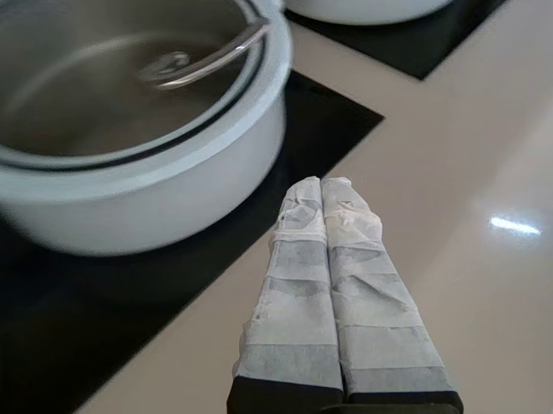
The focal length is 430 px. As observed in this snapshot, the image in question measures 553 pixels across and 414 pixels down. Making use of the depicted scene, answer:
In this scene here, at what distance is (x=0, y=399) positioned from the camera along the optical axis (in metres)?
0.340

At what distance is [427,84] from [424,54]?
59 millimetres

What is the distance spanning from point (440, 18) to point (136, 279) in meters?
0.527

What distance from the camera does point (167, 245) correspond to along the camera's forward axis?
1.364 ft

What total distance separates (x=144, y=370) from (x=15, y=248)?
0.186m

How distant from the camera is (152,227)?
0.375m

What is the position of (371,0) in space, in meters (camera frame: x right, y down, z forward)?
(0.121, -0.265, 0.560)

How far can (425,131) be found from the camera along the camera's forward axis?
19.14 inches

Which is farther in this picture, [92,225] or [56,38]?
[56,38]

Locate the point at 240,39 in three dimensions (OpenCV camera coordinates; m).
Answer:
(-0.033, -0.149, 0.389)

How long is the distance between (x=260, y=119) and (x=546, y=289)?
0.951 feet

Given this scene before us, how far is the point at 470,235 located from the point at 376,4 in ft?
1.101

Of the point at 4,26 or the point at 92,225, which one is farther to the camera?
the point at 4,26

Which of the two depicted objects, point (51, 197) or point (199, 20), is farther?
point (199, 20)

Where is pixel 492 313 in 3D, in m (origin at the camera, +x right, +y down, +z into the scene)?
(0.182, 0.090, 0.359)

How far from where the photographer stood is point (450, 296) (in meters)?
0.371

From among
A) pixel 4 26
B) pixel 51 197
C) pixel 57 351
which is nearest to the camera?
pixel 51 197

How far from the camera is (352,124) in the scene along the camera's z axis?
500 mm

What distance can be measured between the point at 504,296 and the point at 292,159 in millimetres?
246

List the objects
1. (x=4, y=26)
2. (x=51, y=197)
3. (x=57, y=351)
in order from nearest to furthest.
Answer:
(x=51, y=197) → (x=57, y=351) → (x=4, y=26)

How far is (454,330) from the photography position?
0.354 meters

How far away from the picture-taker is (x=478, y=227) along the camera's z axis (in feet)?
1.338

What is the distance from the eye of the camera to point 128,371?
350 millimetres
